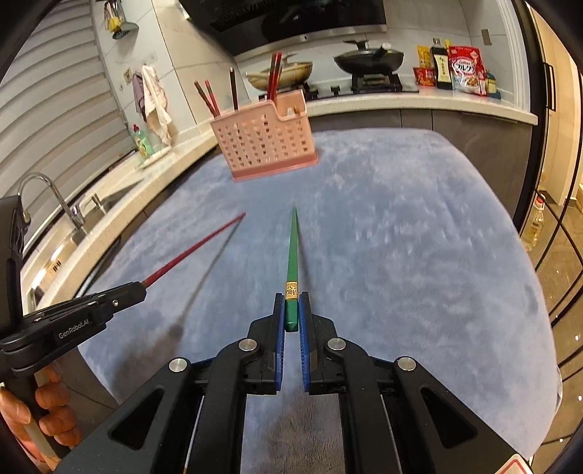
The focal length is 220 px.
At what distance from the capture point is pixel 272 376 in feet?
0.207

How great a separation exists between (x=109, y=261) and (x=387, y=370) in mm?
571

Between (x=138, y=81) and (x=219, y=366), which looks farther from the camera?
(x=138, y=81)

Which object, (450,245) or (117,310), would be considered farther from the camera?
(450,245)

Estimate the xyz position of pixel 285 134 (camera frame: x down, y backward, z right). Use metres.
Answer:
(-0.203, -0.379, -0.013)

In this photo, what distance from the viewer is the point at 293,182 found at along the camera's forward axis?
1.265 ft

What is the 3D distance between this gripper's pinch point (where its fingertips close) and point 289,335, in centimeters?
7.2

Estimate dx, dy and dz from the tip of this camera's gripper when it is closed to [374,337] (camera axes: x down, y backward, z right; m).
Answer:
(0.038, -0.035, 0.064)

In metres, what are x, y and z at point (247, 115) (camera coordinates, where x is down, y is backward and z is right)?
(-0.234, -0.353, -0.081)

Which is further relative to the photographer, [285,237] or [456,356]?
[285,237]

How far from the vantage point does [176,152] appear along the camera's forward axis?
72.8 centimetres

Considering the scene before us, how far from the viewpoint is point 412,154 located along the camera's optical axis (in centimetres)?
36.4

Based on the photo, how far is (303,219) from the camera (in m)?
0.298

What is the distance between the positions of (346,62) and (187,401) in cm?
105.8

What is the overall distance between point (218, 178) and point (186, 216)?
0.145 m

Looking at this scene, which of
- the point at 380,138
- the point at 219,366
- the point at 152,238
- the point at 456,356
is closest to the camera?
the point at 219,366

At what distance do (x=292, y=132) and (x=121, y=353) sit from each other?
446 millimetres

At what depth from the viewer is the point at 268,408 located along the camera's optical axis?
0.140m

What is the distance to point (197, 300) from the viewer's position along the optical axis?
24.1 centimetres

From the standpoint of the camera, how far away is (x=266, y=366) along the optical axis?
0.223ft

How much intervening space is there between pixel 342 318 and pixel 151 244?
1.199 feet

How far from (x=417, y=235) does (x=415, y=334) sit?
118 millimetres

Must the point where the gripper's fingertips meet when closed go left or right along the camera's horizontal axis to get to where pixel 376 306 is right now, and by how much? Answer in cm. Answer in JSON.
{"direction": "right", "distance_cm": 7.2}

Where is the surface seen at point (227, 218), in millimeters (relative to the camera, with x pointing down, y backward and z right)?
(-42, -351, -105)

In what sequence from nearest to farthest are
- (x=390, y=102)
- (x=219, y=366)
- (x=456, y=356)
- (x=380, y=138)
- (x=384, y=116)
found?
(x=219, y=366) → (x=456, y=356) → (x=380, y=138) → (x=390, y=102) → (x=384, y=116)

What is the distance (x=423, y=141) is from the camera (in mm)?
402

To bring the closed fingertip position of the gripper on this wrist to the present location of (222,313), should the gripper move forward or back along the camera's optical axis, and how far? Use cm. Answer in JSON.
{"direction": "forward", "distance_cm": 9.0}
